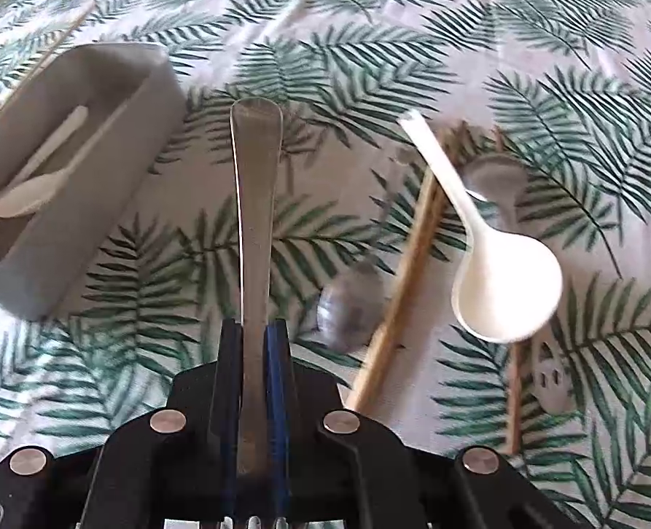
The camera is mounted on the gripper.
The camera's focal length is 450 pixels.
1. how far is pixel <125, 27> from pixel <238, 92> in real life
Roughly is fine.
22 cm.
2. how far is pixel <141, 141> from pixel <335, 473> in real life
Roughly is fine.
26 cm.
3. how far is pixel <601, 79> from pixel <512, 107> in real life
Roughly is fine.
12 cm.
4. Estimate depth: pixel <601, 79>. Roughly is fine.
32 cm.
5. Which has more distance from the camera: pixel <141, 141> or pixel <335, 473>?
Pixel <141, 141>.
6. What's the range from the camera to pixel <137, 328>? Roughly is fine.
22 cm.
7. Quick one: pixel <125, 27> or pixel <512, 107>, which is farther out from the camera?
Pixel <125, 27>.
